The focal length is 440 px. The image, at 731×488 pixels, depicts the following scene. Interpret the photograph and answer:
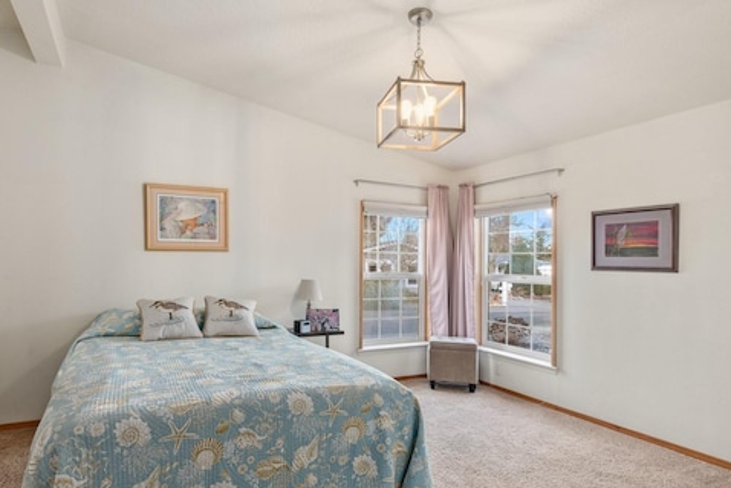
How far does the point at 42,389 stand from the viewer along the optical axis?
3.03m

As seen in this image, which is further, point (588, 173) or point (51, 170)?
point (588, 173)

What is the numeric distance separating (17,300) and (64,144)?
124cm

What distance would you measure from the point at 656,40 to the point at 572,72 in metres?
0.46

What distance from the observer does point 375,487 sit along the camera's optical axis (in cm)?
190

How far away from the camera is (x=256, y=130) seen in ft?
13.1

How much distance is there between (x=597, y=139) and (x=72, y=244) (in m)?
4.20

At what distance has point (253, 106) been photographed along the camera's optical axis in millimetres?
3989

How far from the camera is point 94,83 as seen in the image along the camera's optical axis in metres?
3.31

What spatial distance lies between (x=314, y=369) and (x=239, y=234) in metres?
2.03

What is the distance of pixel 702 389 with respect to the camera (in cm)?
308

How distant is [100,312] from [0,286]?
2.29ft

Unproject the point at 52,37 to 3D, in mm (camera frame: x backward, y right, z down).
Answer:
(-2725, -2063, -1358)

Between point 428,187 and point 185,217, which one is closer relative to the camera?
point 185,217

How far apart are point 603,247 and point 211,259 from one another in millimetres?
3192

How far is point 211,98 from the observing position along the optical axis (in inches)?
150

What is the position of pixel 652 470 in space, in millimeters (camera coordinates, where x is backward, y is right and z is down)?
(-2820, 1728, 1389)

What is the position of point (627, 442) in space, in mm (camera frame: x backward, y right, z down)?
(-3241, 1821, 1408)

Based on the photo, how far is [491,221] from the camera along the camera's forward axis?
4.76m

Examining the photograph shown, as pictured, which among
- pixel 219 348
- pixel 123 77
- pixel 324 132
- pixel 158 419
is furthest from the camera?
pixel 324 132

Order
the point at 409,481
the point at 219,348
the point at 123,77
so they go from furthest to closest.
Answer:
1. the point at 123,77
2. the point at 219,348
3. the point at 409,481

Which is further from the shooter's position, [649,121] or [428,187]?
[428,187]

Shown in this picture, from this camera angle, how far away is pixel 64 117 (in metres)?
3.19
